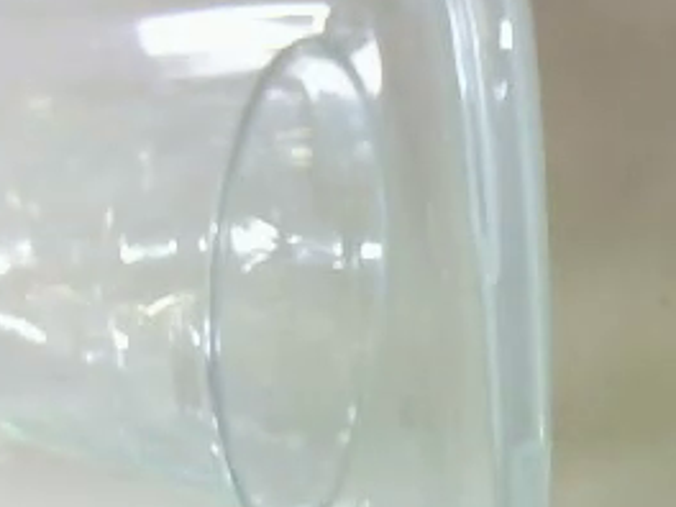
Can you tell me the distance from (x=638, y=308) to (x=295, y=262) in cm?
12.6

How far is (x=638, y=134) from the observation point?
12.19 inches

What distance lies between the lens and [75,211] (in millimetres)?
332

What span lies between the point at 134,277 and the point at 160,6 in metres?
0.098

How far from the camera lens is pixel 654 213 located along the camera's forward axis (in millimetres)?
316

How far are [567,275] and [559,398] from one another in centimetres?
5.0

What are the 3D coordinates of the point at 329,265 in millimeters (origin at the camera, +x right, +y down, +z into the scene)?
(-3, 4, 331)

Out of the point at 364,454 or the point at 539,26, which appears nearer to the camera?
the point at 539,26

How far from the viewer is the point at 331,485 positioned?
0.364 meters

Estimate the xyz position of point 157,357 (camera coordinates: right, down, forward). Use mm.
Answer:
(-70, 38, 351)

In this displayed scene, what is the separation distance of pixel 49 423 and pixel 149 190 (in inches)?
4.64

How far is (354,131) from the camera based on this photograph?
312 mm

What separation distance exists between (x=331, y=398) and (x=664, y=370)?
0.127 metres

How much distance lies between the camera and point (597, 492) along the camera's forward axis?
1.166ft

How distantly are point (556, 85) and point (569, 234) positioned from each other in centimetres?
5.4

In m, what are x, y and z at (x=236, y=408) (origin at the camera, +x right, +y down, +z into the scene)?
(-0.040, 0.058, 0.354)

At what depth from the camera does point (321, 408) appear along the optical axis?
1.152ft

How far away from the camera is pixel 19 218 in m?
0.336

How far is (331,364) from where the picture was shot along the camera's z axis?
0.344 m
